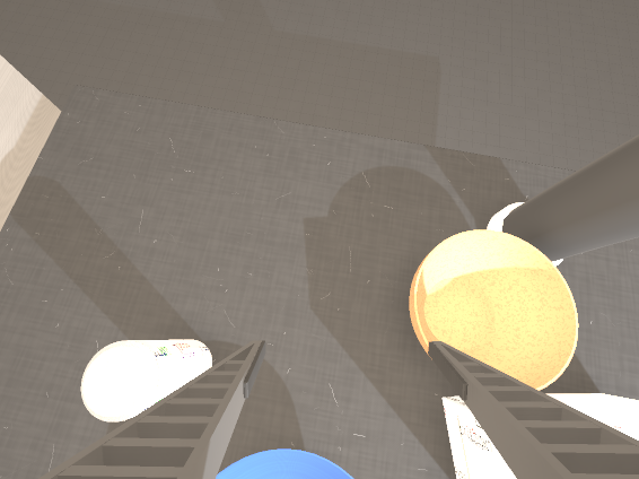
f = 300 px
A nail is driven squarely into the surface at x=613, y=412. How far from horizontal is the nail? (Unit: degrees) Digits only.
90
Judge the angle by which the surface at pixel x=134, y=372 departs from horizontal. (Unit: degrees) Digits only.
0
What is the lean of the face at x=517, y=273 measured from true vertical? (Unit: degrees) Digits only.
26
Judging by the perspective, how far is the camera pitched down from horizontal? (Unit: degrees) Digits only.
72
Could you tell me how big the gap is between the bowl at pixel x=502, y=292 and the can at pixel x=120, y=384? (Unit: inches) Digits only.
8
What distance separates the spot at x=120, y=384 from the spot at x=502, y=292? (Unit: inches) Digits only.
15
